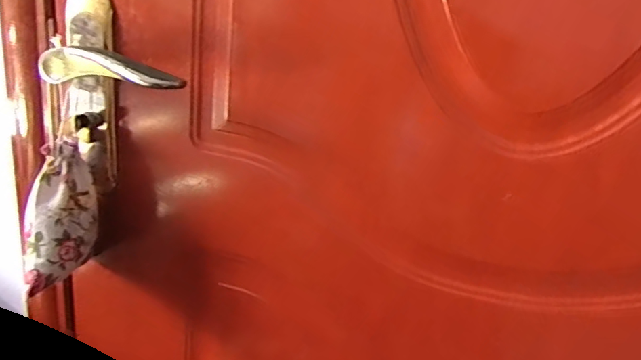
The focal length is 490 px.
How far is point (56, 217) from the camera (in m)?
0.417
